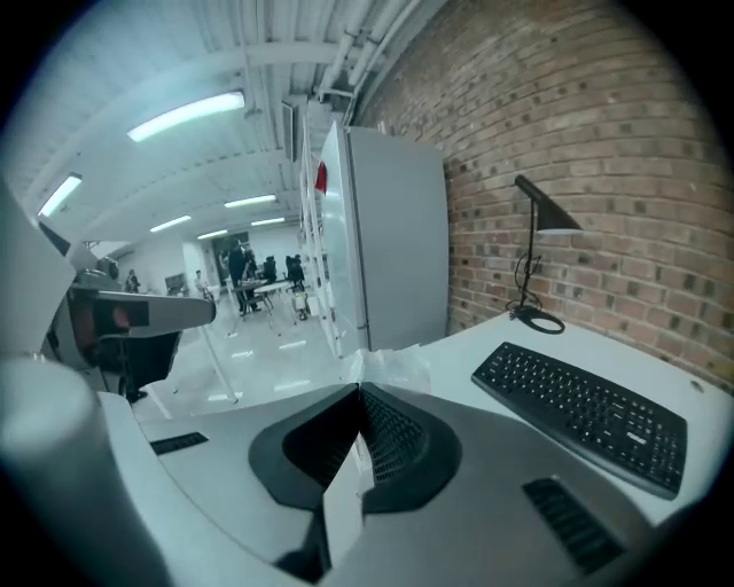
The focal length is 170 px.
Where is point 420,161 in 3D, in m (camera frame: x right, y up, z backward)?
(0.259, 0.630, -0.655)

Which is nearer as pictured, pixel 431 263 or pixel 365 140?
pixel 365 140

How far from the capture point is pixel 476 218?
0.69 metres

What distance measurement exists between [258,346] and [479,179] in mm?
2542

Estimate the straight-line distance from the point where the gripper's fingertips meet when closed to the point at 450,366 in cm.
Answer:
34.1

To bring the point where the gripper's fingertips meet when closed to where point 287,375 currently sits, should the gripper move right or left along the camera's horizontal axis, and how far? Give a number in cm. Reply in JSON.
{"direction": "left", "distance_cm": 68.6}

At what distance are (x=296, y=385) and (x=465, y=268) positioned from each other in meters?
1.48

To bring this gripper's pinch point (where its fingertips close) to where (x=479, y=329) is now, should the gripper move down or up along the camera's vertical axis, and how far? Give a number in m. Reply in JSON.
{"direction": "down", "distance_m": 0.048}

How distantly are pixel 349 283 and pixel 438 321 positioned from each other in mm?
554

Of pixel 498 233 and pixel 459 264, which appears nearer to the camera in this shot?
pixel 498 233

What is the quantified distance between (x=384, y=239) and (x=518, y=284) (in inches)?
23.44

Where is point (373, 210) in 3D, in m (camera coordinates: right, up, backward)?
(0.037, 0.345, -0.639)

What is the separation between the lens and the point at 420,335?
0.88m

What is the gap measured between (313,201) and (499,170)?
1015 mm

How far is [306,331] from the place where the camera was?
2.24m

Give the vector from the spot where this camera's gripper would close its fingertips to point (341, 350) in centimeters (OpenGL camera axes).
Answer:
(-16.5, -34.2, -116.2)

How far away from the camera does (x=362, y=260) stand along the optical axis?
2.206ft

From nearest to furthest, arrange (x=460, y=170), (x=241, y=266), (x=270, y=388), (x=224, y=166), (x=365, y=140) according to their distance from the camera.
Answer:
(x=365, y=140) < (x=460, y=170) < (x=270, y=388) < (x=224, y=166) < (x=241, y=266)

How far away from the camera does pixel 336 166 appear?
0.57m

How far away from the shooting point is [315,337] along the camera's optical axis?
2067 mm

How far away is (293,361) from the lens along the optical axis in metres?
1.62

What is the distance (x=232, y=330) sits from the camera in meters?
2.42

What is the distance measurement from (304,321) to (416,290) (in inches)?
84.47

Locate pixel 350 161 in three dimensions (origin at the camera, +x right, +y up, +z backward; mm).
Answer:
(-52, 523, -560)

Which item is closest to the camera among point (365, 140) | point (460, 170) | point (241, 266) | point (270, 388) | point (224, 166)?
point (365, 140)

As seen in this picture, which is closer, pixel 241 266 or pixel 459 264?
pixel 459 264

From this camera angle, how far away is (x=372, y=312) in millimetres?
741
